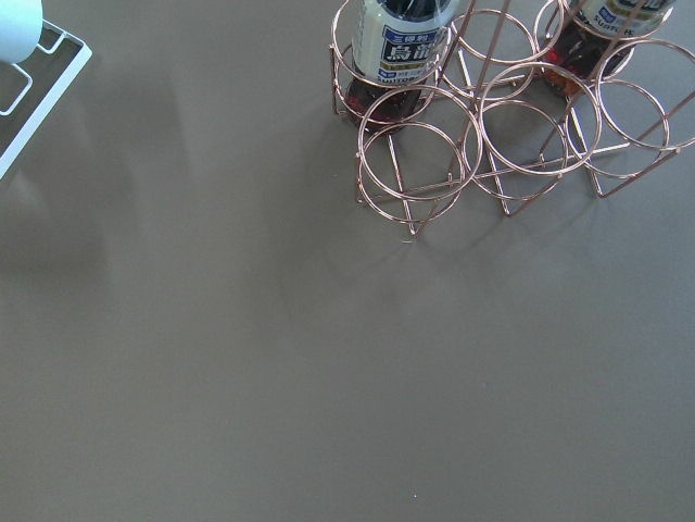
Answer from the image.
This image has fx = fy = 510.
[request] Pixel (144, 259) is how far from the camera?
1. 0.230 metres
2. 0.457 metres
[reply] 2. 0.457 metres
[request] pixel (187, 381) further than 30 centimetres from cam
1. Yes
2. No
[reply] 1. Yes
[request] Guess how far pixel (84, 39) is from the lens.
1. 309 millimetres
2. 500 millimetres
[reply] 2. 500 millimetres
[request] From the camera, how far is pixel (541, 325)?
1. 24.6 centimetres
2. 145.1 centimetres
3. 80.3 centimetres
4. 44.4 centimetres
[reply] 4. 44.4 centimetres
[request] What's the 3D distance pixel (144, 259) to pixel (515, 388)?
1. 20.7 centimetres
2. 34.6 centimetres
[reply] 2. 34.6 centimetres
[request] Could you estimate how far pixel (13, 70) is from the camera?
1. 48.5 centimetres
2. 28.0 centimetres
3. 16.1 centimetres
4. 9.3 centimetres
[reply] 1. 48.5 centimetres
